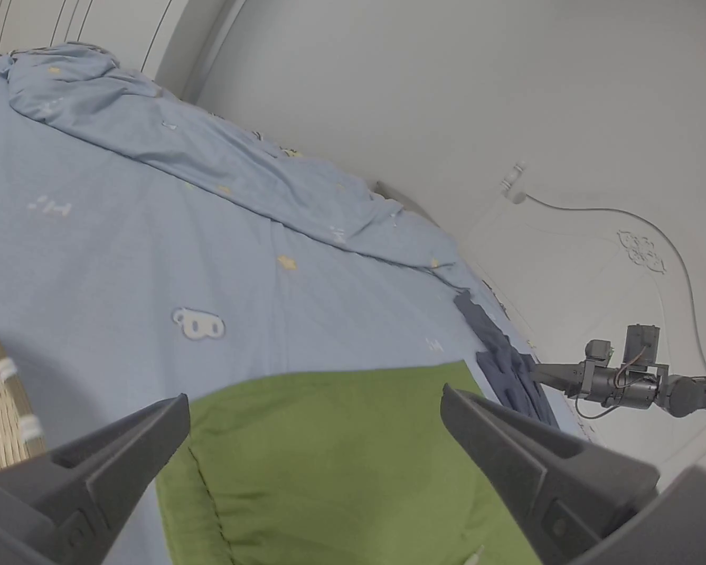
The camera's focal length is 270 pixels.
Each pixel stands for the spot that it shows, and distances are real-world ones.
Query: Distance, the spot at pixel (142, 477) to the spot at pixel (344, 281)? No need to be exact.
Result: It comes to 0.42 m.
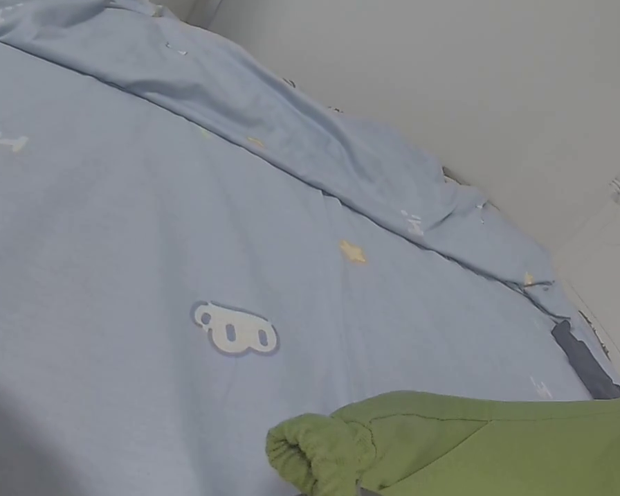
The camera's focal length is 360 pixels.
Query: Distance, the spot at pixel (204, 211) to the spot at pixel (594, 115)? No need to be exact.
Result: It comes to 1.81 m.
